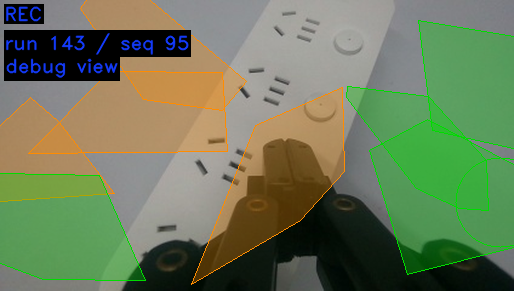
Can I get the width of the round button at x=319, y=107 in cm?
1.4 cm.
